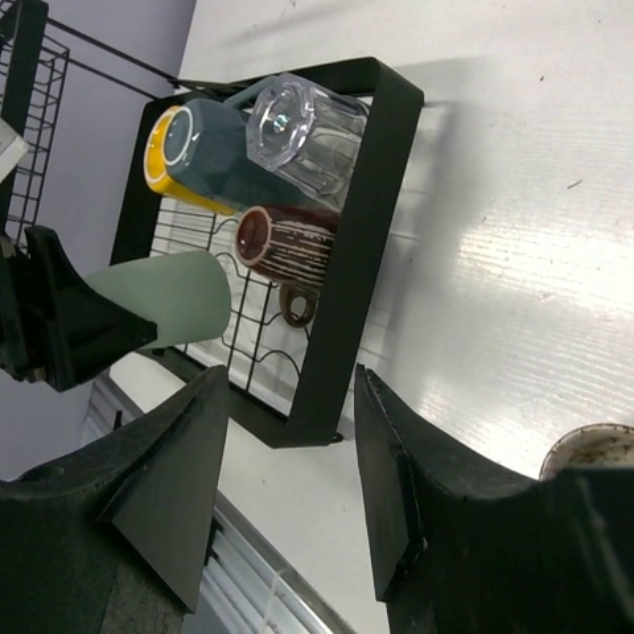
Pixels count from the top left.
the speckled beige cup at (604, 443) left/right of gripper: right
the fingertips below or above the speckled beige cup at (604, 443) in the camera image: above
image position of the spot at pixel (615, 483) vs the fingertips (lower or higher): lower
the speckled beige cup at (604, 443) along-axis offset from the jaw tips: 4.0 centimetres
